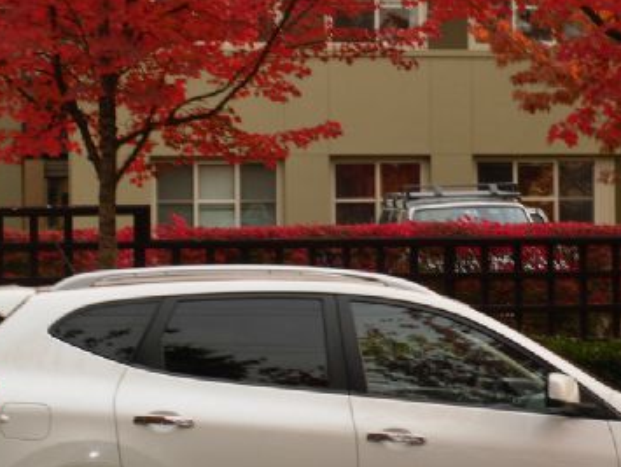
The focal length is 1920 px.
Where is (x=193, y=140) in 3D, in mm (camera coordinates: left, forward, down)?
(894, 14735, -708)

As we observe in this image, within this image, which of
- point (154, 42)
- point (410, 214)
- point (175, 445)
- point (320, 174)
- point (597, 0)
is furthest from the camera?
point (320, 174)

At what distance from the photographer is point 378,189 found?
34.9 meters

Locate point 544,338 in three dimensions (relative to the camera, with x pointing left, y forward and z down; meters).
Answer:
(-1.79, 14.62, 0.80)

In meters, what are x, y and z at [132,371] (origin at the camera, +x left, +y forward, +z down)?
(0.73, 7.94, 0.57)

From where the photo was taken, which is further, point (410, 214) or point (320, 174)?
point (320, 174)

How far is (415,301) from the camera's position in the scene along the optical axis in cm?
818

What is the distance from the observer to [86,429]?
25.5 feet

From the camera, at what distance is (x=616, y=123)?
40.7ft

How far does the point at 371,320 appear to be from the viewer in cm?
814

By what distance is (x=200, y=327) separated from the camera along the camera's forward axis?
808 cm

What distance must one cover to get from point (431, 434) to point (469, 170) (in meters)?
26.9

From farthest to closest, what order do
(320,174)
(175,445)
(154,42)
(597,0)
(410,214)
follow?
(320,174) > (410,214) > (154,42) > (597,0) > (175,445)

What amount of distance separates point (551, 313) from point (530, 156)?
63.8 ft

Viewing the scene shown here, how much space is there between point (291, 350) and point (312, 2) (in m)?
5.72

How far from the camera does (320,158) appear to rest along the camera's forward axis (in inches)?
1353

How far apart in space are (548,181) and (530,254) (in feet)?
58.4

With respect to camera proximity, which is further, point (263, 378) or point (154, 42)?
point (154, 42)

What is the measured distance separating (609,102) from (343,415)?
603cm

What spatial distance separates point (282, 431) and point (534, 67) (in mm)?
7224

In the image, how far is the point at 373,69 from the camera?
113ft

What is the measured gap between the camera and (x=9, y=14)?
13.1m

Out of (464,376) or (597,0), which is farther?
(597,0)
